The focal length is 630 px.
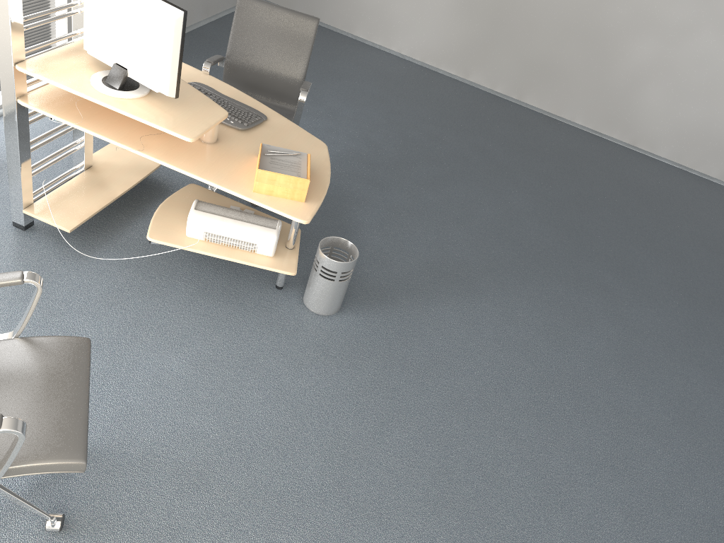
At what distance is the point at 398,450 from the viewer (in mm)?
2768

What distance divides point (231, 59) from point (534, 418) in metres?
2.65

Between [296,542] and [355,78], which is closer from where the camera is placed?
[296,542]

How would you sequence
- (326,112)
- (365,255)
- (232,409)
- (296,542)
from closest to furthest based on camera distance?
(296,542), (232,409), (365,255), (326,112)

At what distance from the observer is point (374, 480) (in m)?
2.62

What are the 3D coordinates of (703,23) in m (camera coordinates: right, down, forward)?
(3.14, -2.27, 5.75)

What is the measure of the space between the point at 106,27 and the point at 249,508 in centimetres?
205

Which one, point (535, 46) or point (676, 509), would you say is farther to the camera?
point (535, 46)

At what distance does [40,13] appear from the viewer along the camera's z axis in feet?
8.86

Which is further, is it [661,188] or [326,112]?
[661,188]

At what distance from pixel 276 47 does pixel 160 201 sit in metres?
1.13

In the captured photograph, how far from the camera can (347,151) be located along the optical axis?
4757mm

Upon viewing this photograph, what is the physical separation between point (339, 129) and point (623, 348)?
268cm

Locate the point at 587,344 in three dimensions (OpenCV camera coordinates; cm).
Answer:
(134, 44, 374)

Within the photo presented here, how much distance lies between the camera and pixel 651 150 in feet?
21.3

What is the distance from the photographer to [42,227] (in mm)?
3224

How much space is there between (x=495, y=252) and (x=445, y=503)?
80.2 inches

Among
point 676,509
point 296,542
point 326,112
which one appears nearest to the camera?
point 296,542

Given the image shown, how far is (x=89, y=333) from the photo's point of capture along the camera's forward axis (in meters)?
2.79

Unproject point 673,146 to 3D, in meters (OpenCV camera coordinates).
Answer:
(3.18, -1.28, 6.41)

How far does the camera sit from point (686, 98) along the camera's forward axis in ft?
20.1

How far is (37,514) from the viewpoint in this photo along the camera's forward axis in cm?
208

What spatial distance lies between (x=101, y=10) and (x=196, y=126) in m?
0.61
